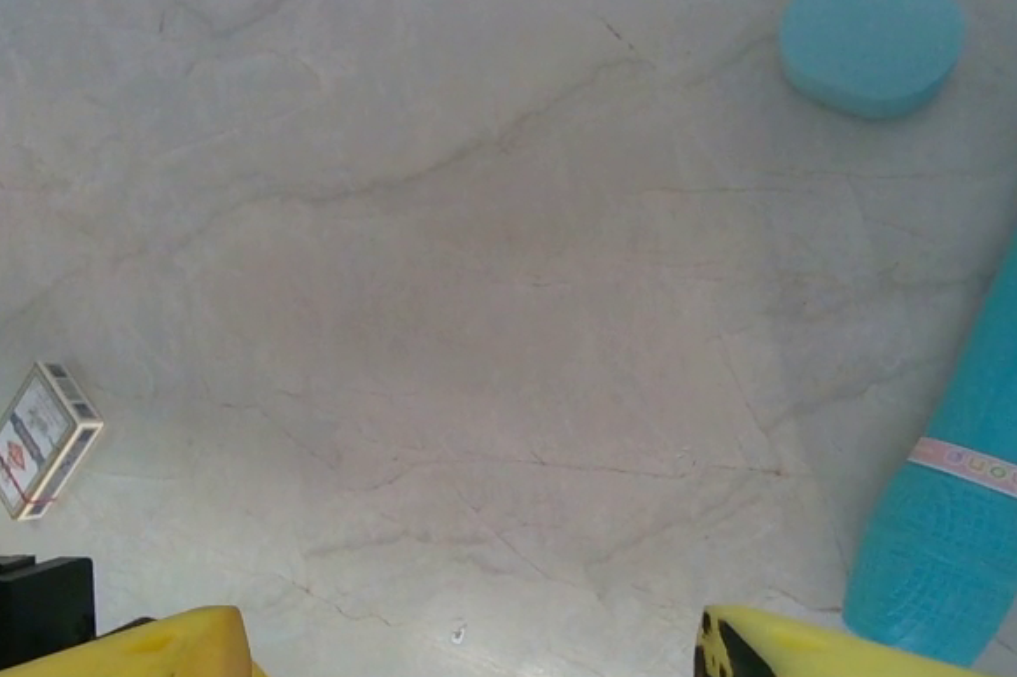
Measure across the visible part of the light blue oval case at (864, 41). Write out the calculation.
Actual size ~ 5.9 cm
Edge pixels: (783, 13), (949, 72)
Size in the image = sqrt((949 - 783)**2 + (72 - 13)**2) = 176 px
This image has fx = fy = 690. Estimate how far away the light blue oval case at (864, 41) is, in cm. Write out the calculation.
Depth = focal length * actual size / size in the image = 690 * 5.9 / 176 = 23.1 cm
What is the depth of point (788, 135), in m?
0.270
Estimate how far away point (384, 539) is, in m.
0.342
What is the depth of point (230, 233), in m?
0.395
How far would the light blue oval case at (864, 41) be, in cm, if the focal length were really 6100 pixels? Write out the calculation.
Depth = focal length * actual size / size in the image = 6100 * 5.9 / 176 = 204.5 cm
